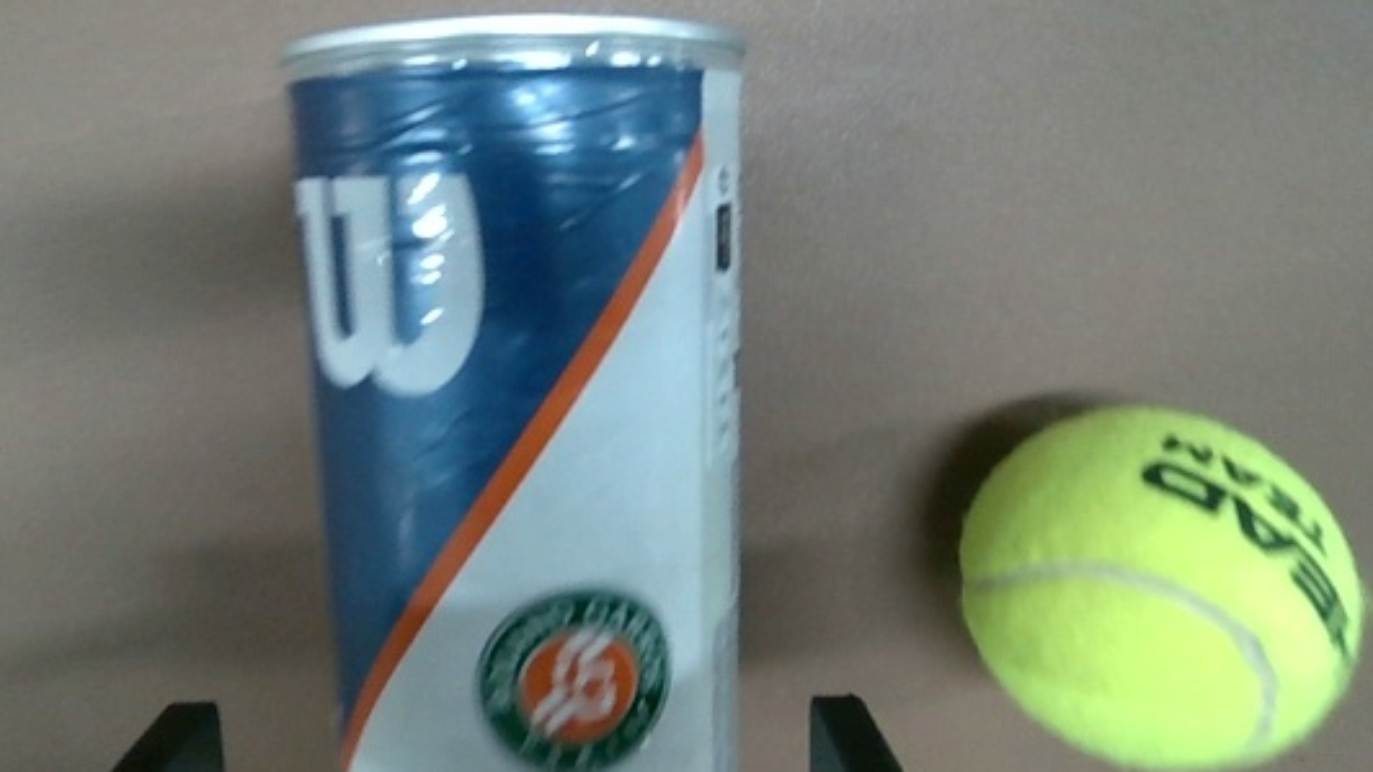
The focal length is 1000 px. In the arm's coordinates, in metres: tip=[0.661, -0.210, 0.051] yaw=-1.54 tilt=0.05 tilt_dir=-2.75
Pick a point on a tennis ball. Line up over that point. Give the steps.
Tennis ball: pixel (1157, 587)
Going straight down, the gripper lands at: (518, 716)
Offset right in the image ~ 0.106 m
Offset up in the image ~ 0.019 m
Image right, in the arm's axes = (cos(yaw), sin(yaw)) = (cos(-1.54), sin(-1.54)) = (0.031, -1.000)
Image up, in the arm's axes = (-sin(yaw), cos(yaw)) = (1.000, 0.031)
Move = offset right * image right + offset up * image up = 0.106 * (0.031, -1.000) + 0.019 * (1.000, 0.031) = (0.022, -0.105) m
Target = tip + move = (0.661, -0.210) + (0.022, -0.105) = (0.683, -0.315) m
Distance to move = sqrt(0.022**2 + (-0.105)**2) = 0.107 m
Lined up before the move (within 0.02 m)? 0.107 >= 0.02, so no
